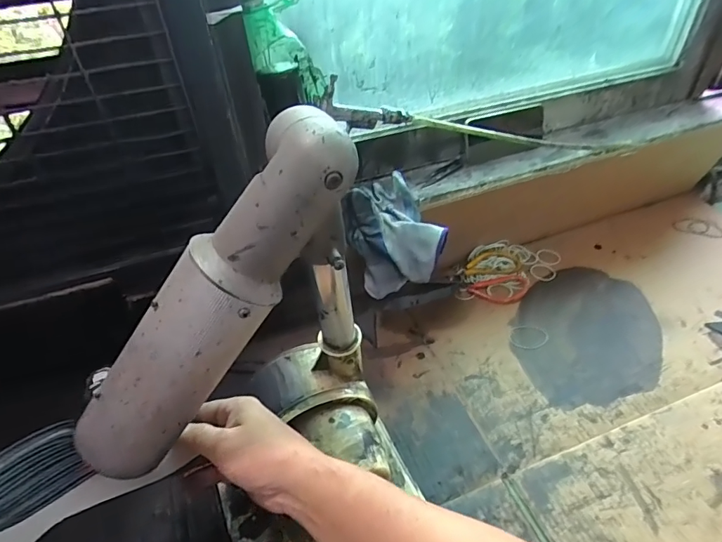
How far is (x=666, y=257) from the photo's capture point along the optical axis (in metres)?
0.81

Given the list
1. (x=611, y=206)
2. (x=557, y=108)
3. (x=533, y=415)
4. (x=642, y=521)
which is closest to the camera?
(x=642, y=521)

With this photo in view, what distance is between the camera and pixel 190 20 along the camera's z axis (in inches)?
17.91

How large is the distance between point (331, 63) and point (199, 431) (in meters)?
0.55

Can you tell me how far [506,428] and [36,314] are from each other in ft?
2.00

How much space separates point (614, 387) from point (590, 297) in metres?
0.16

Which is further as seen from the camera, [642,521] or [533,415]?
[533,415]

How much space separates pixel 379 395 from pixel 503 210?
0.57 m

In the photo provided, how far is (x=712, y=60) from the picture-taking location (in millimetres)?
975

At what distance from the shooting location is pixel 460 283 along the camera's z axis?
2.660 feet

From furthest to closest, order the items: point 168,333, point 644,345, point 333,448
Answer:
point 644,345 → point 333,448 → point 168,333

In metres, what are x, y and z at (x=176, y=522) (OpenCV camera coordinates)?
(-0.214, 0.292, 0.533)

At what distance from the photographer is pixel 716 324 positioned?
0.71 meters

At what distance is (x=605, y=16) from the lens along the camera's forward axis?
798 millimetres

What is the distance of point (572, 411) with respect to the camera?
618 millimetres

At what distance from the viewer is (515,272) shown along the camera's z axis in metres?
0.81

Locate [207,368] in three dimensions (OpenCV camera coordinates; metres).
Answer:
(-0.095, 0.061, 0.284)

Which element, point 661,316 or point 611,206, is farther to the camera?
point 611,206

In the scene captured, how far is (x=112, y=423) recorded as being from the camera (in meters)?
0.29

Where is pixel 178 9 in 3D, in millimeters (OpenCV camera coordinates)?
(-179, -256, 449)

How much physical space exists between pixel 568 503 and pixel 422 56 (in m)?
0.65

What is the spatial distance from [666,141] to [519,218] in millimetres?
309
